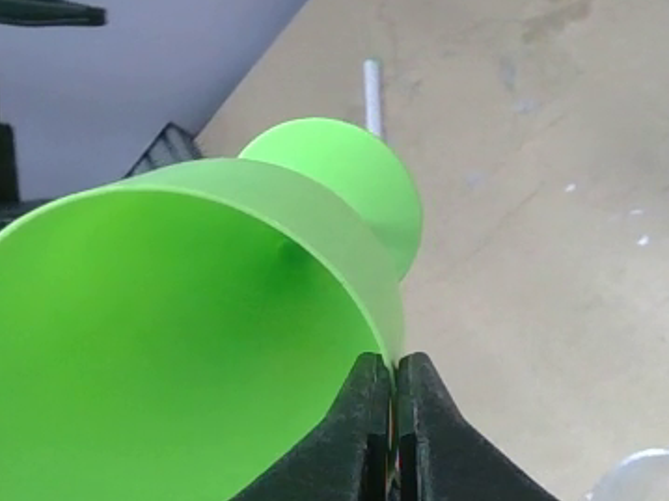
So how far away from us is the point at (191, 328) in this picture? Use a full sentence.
The z-distance from the camera to the point at (191, 328) is 193 mm.
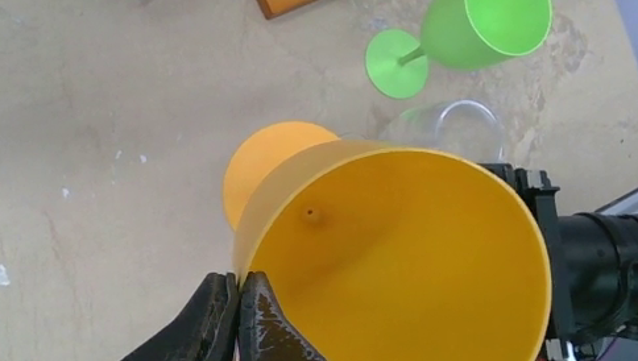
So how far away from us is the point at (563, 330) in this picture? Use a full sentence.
The z-distance from the camera to the point at (563, 330) is 266 mm.
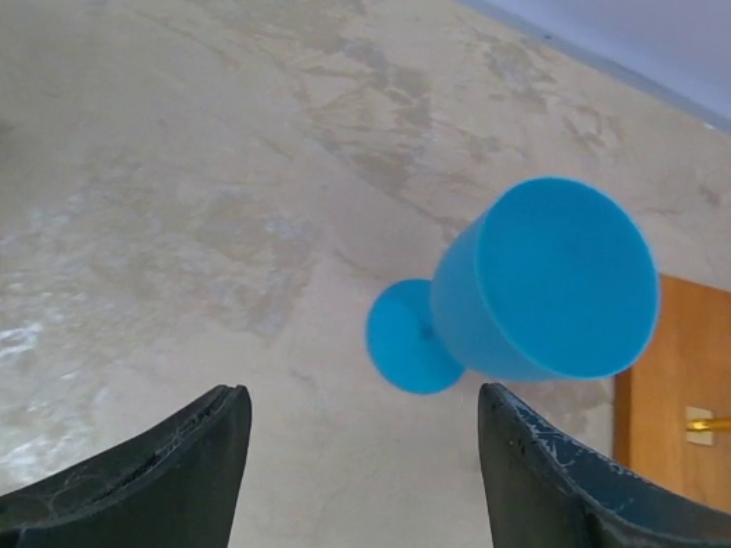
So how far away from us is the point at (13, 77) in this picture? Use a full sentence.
The z-distance from the camera to the point at (13, 77) is 357 mm.
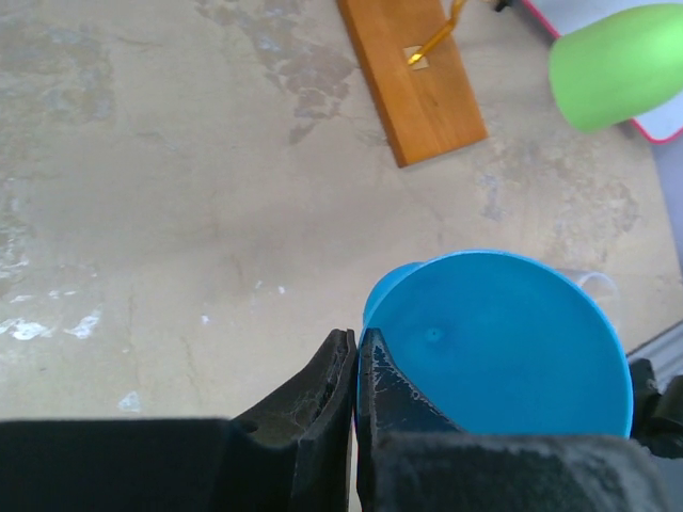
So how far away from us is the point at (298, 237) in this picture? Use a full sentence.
The z-distance from the camera to the point at (298, 237) is 443 mm.
